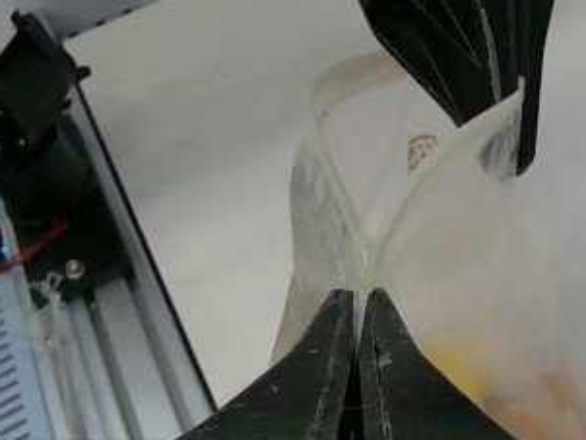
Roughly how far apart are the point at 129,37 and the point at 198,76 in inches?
4.44

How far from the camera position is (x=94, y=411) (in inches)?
18.89

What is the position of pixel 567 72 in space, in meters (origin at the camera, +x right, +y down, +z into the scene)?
(0.213, -0.114, 0.567)

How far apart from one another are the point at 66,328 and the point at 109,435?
93 millimetres

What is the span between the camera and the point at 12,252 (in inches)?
23.08

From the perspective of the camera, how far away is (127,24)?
0.77 m

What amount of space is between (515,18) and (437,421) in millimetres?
188

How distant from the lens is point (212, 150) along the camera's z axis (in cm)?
61.4

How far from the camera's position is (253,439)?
3.10 inches

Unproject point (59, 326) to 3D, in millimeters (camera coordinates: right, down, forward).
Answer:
(-156, 72, 532)

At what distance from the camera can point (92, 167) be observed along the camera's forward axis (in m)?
0.63

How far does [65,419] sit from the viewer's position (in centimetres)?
48.1

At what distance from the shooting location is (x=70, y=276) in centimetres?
54.8

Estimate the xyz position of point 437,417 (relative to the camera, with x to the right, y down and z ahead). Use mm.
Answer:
(16, 22, 84)

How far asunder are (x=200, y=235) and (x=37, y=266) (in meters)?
0.12

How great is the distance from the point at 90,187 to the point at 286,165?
15.0cm

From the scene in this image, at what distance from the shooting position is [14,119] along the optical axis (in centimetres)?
49.8
